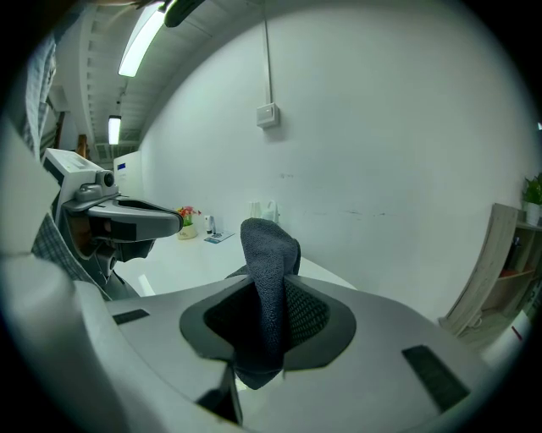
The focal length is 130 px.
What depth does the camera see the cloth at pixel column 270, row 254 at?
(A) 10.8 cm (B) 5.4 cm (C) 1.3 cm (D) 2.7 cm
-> A
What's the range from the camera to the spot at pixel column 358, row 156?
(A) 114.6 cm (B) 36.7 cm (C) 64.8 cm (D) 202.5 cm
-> B
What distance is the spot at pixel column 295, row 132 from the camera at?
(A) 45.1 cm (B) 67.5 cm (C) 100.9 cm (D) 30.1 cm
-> A
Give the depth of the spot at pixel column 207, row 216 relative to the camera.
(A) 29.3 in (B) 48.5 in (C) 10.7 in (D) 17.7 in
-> A
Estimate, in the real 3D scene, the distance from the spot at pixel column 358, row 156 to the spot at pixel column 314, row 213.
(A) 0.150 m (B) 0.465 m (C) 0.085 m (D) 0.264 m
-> D
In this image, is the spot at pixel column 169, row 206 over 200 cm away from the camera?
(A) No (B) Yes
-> A
